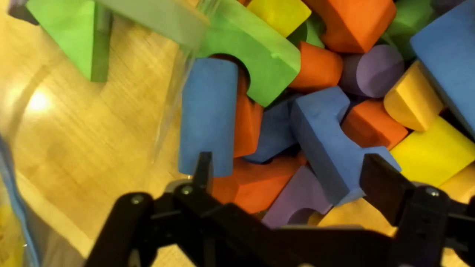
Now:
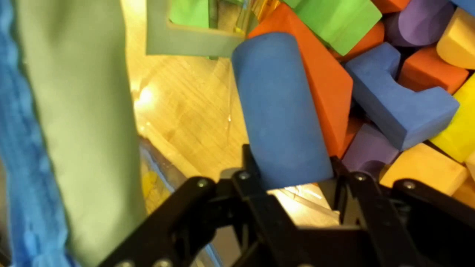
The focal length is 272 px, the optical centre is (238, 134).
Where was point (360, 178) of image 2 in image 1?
on the gripper
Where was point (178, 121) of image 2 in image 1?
[45, 153]
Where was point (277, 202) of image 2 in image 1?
on the gripper
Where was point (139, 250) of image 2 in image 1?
on the gripper
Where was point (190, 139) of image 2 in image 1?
[62, 178]
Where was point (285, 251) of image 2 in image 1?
on the gripper
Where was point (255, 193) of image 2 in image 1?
on the gripper
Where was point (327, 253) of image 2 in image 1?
on the gripper
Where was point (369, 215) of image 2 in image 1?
on the gripper
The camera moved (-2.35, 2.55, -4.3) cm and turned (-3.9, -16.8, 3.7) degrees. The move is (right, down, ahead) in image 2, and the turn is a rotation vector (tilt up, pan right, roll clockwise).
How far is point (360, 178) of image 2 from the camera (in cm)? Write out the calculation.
Same point in image 1: it moves with the camera, so can't triangulate
Estimated depth ≈ 12.3 cm
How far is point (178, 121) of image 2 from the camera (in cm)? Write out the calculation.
Same point in image 1: (45, 153)
Lens distortion: small
Without the rotation = (45, 153) rotated by (3.9, 16.8, -3.7) degrees = (148, 141)
Shift in x = 148 - 178 = -30 px
Pixels from centre = 148 - 238 = -90 px
Depth = (focal length * move right - pixels from centre * move ahead) / shift = (272 * (-2.35) - (-90) * (-4.3)) / (-30) = (-639.2 - 387) / (-30) = -1026.2 / (-30) = 34.2 cm
